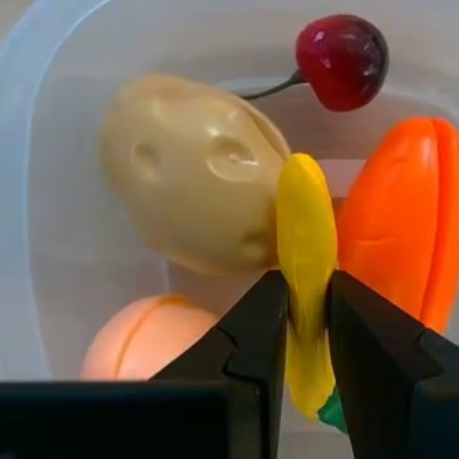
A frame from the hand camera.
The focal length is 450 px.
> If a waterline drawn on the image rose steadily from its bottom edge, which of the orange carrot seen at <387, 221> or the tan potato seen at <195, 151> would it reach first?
the orange carrot
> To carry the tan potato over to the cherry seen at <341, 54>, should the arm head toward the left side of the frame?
no
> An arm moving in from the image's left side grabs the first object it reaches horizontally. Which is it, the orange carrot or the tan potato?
the tan potato
